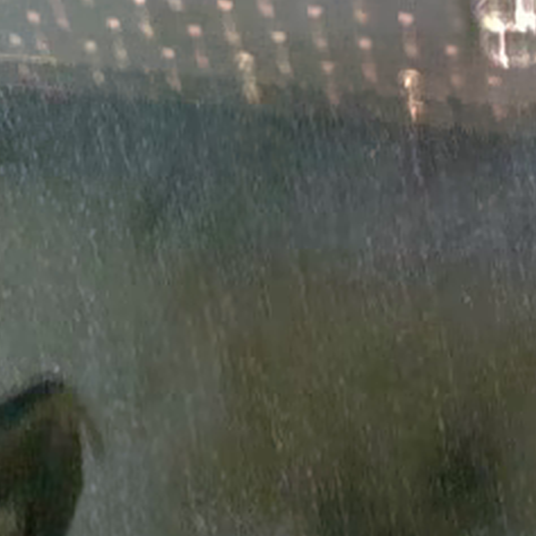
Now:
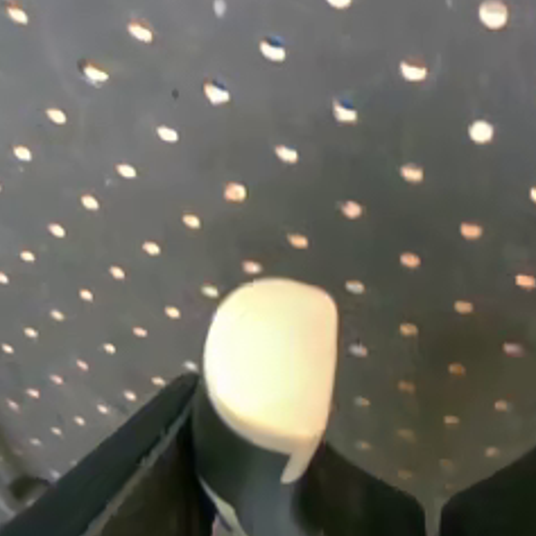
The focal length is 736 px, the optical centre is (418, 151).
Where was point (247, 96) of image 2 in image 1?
out of view
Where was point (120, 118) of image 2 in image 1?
out of view
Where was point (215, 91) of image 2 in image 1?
out of view
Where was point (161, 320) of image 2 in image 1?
out of view
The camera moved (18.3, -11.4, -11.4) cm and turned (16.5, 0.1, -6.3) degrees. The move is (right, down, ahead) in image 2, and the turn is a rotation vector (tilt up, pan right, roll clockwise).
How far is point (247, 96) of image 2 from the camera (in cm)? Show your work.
In image 1: out of view, so can't triangulate
Depth by eye ~ 14.3 cm
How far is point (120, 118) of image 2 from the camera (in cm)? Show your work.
In image 1: out of view, so can't triangulate
Depth by eye ~ 15.3 cm
